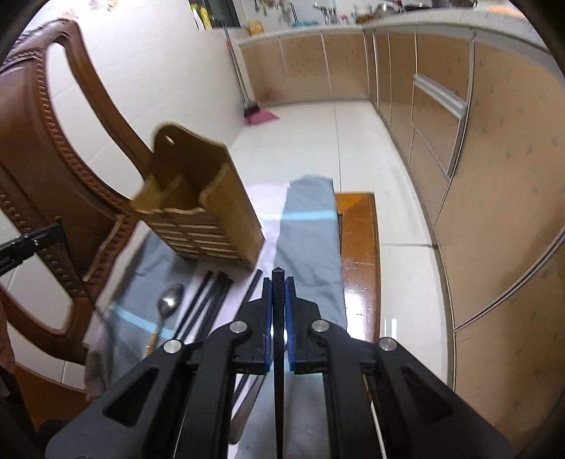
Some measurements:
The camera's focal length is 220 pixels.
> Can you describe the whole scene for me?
A black gripper reaches over a table covered with a grey and white striped cloth, where several utensils lie near a gold-coloured holder. A carved chair stands on the left. Behind the table is a kitchen with a pale tiled floor, tan cabinets and a counter with items on it.
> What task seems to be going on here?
A gripper seems to be sorting utensils on a table next to a holder.
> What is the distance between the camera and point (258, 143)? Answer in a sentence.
The depth at point (258, 143) is 1.450 metres.
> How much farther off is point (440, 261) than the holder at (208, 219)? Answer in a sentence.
With the holder at (208, 219) set to zero depth, point (440, 261) sits at 0.414 metres.
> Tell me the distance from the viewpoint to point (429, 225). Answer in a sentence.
The z-distance from the camera to point (429, 225) is 0.713 metres.
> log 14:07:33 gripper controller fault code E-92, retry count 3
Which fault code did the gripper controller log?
E-92
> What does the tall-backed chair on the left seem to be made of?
Dark carved wood
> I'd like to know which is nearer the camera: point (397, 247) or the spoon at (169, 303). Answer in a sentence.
Between point (397, 247) and the spoon at (169, 303), the one more in the foreground is the spoon at (169, 303).
